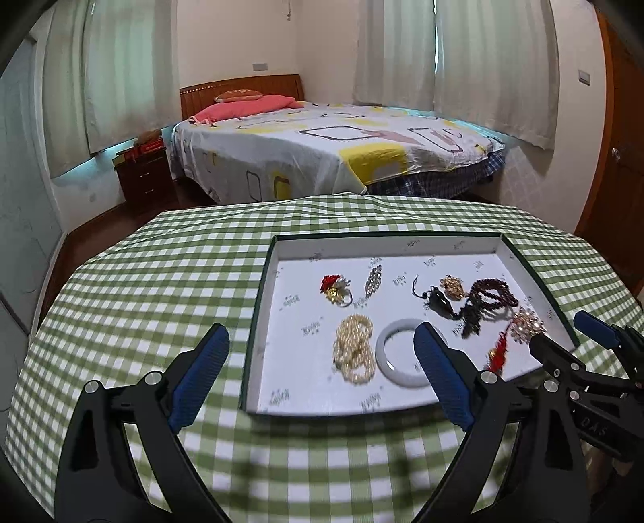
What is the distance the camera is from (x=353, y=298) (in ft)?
0.86

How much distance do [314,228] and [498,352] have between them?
0.29 m

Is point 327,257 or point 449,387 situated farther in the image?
point 327,257

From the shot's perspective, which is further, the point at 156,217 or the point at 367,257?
the point at 156,217

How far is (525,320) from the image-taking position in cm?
19.7

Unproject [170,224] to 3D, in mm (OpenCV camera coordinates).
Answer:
(-325, -75, 457)

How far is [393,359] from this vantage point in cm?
20.1

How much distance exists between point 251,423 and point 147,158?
2056 millimetres

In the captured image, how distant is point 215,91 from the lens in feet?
5.87

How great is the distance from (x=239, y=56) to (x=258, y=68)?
10.56 inches

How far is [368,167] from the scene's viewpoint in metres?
0.53

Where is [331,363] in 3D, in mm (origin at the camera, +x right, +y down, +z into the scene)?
(8, 90, 201)

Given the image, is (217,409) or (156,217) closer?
(217,409)

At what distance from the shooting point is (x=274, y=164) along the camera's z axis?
2.160 feet

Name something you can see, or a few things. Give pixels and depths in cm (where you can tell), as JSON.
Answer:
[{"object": "checked tablecloth", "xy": [161, 282], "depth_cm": 28.7}, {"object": "tray", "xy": [407, 240], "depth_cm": 30.5}, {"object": "silver brooch", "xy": [373, 281], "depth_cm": 28.1}, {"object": "white bangle", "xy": [397, 354]}]

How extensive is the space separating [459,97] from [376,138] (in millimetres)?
1211

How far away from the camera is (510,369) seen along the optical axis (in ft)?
0.57

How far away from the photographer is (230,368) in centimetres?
19.8
